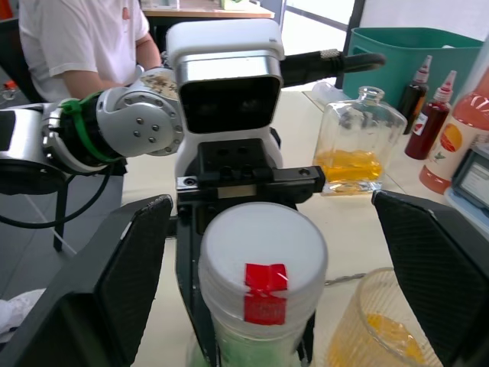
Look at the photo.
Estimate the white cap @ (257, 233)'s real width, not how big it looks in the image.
3.5 cm
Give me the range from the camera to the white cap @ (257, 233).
8.8 cm
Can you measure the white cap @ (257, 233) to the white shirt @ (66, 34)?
94.5 cm
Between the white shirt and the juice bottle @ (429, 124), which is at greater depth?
the white shirt
